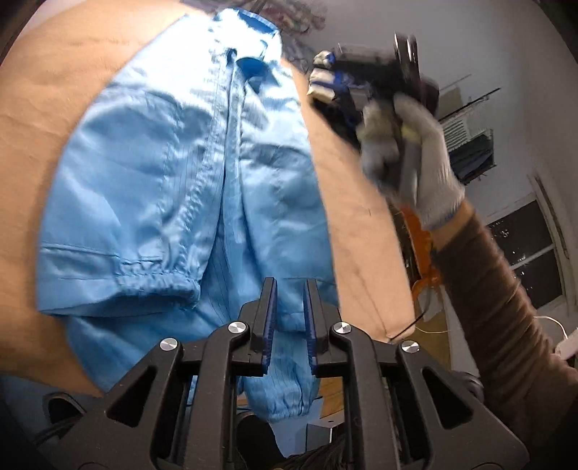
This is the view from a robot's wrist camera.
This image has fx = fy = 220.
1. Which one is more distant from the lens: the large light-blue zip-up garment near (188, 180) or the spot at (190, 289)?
The large light-blue zip-up garment near (188, 180).
